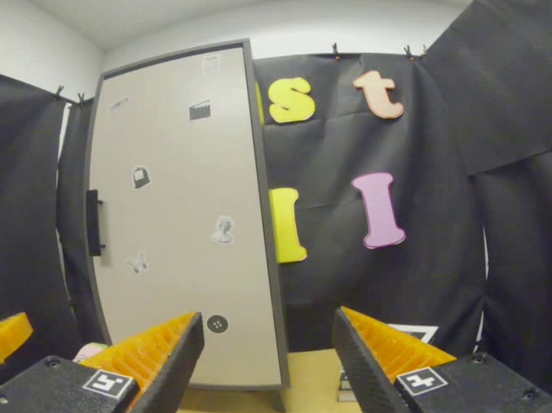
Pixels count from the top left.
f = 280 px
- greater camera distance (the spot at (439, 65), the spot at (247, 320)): The spot at (439, 65).
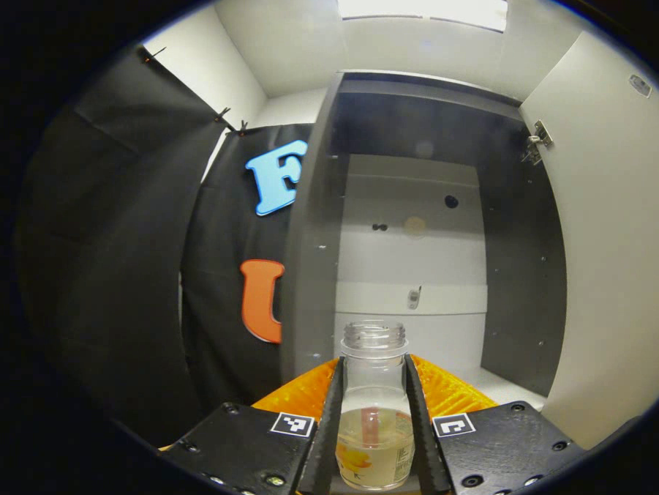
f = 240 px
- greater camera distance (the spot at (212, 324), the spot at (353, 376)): The spot at (212, 324).
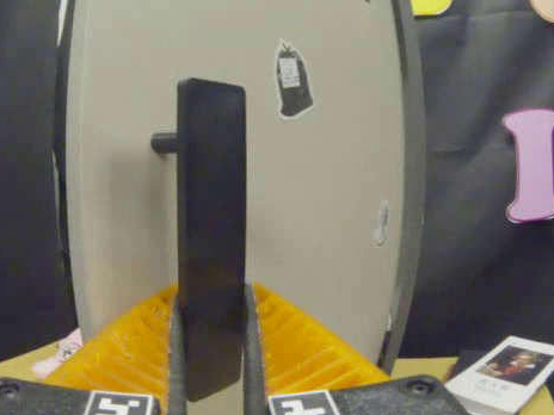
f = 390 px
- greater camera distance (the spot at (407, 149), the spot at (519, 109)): The spot at (519, 109).
